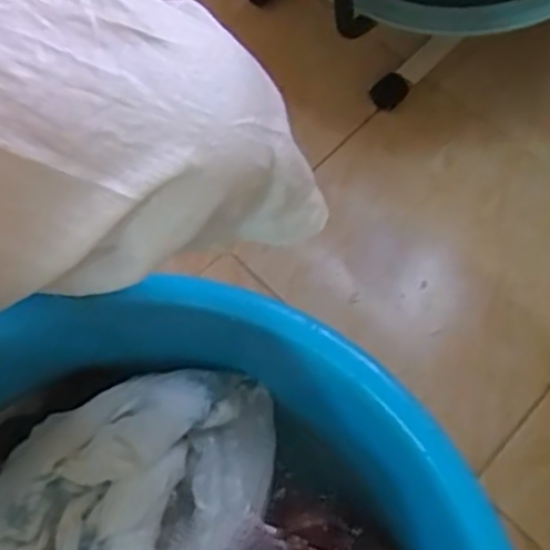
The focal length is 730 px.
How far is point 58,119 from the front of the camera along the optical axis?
0.965 ft

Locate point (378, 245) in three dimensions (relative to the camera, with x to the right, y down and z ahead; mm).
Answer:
(102, -32, 738)

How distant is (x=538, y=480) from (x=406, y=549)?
17.3cm

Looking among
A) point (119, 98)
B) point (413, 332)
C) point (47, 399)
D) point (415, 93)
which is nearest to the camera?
point (119, 98)

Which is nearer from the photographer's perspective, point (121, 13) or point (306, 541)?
point (121, 13)

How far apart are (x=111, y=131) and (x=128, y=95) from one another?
0.054 feet

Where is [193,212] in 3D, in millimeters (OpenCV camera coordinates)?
(-36, -28, 321)

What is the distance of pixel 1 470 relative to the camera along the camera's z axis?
1.843 feet

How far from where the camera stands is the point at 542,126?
77.3 centimetres

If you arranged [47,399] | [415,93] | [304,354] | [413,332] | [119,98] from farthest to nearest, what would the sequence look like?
[415,93] → [413,332] → [47,399] → [304,354] → [119,98]

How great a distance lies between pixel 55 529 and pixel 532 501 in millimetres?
389

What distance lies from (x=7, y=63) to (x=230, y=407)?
0.369 m

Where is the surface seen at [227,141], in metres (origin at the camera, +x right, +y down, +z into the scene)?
(-0.020, -0.057, 0.303)

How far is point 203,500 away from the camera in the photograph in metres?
0.581

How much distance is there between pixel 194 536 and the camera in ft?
1.877

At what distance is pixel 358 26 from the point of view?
66.8 centimetres

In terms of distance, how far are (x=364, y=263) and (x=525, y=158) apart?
0.206 meters

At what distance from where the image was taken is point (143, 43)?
0.294 meters

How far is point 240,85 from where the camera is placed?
30.4 centimetres

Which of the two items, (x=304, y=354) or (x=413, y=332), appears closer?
(x=304, y=354)

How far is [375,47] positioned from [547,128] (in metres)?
0.202

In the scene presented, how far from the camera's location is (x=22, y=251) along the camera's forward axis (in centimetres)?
33.5

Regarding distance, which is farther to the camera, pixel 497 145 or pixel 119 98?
pixel 497 145
